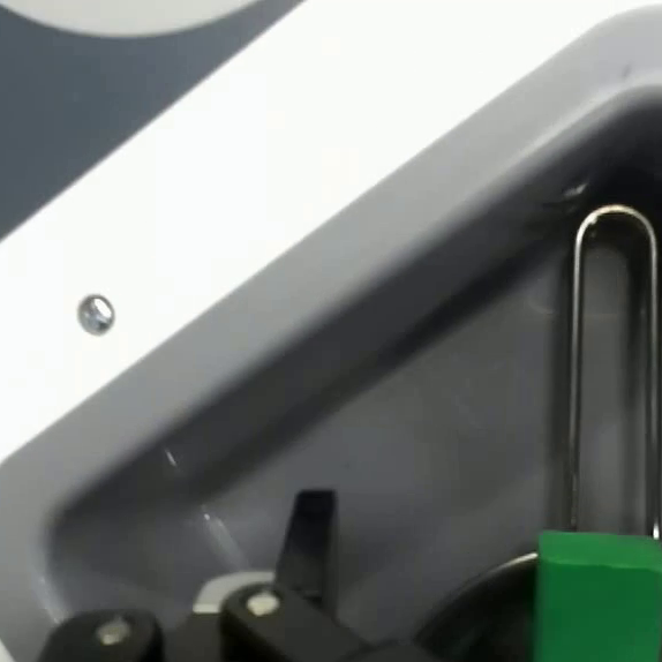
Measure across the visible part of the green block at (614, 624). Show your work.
True size ~ 2.9 cm
Edge pixels: (534, 620), (660, 627)
Apparent size = sqrt((660 - 534)**2 + (627 - 620)**2) = 126 px
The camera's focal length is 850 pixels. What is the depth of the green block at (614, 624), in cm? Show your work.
Distance from the camera = focal length * true size / apparent size = 850 * 2.9 / 126 = 19.6 cm
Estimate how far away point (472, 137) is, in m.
0.158
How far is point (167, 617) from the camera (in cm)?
20.4
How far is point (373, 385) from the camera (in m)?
0.232
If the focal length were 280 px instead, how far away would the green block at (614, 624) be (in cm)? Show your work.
Distance from the camera = focal length * true size / apparent size = 280 * 2.9 / 126 = 6.4 cm
